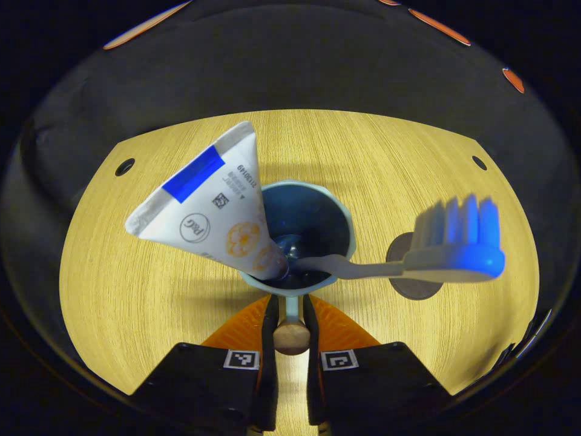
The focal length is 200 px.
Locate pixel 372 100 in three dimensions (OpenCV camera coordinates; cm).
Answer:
(17.8, -29.1, 32.2)

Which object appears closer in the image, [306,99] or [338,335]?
[338,335]

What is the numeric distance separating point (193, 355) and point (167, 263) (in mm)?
206

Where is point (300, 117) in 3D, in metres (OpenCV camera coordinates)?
(0.021, -0.244, 0.364)

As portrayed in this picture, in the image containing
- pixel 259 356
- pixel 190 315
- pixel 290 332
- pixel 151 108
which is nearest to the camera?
pixel 259 356

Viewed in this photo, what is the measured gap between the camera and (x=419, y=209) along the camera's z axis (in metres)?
0.268

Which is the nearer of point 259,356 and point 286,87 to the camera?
point 259,356

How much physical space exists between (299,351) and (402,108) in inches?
20.61

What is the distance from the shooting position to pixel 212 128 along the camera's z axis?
1.188 ft

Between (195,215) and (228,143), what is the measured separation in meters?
0.031

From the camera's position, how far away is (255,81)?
0.273 metres

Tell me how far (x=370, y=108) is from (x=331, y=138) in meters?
0.150

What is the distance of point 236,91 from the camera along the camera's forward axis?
0.965 feet

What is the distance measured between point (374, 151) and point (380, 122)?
0.408 feet

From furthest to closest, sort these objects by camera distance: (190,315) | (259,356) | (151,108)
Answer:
(151,108) > (190,315) > (259,356)

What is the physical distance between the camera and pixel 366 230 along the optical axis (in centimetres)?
25.4

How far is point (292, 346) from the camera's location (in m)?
0.089

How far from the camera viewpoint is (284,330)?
0.096m

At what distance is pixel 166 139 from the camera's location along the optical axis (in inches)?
14.25

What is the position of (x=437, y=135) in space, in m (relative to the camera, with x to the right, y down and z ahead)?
(0.410, -0.266, 0.375)

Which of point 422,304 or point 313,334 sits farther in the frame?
point 422,304

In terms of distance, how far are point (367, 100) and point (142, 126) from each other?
526 mm

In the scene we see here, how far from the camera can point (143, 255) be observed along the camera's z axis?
0.746 feet
